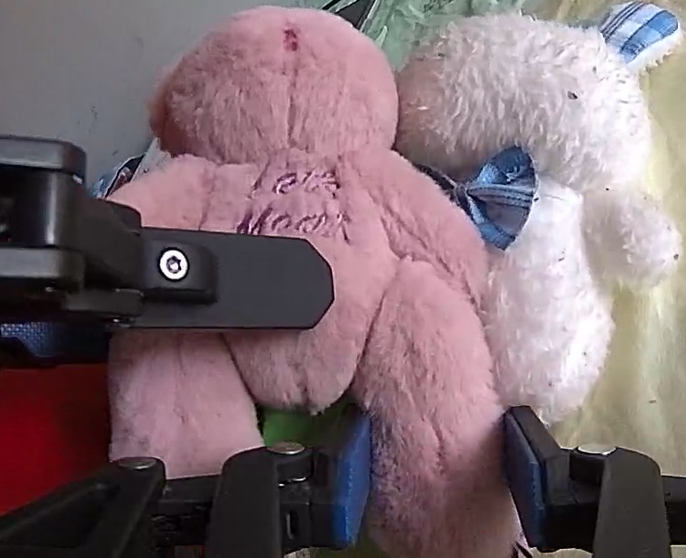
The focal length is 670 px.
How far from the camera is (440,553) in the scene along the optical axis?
0.13 metres

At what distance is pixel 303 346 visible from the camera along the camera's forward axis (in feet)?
0.46

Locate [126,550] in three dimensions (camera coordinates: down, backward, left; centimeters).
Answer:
(3.1, -7.1, 2.5)

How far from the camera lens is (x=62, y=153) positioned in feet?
0.28

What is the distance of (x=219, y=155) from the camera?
0.15 meters

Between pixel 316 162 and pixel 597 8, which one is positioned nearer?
pixel 316 162

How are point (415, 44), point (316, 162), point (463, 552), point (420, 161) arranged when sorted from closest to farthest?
point (463, 552) → point (316, 162) → point (420, 161) → point (415, 44)

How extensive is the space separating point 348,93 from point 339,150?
1.4cm

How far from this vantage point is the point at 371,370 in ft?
0.46

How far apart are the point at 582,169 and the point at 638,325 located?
0.145 ft

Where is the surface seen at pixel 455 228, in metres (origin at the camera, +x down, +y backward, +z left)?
(-0.012, -0.157, -0.026)

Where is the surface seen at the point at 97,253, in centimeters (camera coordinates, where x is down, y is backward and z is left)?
(-0.3, -9.4, 3.5)

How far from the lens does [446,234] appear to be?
156 mm

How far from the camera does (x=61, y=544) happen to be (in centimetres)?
7.7

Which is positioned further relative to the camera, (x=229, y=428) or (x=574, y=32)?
(x=574, y=32)

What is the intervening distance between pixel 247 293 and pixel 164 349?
0.03m

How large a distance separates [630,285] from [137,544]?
0.412 feet

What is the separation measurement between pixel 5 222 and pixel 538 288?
0.377ft

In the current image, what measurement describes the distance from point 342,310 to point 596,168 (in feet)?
0.24

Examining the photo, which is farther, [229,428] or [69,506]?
[229,428]

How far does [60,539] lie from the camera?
78 mm

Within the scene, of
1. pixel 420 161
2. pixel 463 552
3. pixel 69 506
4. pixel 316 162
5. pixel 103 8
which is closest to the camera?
pixel 69 506

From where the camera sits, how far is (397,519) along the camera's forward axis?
0.438 feet
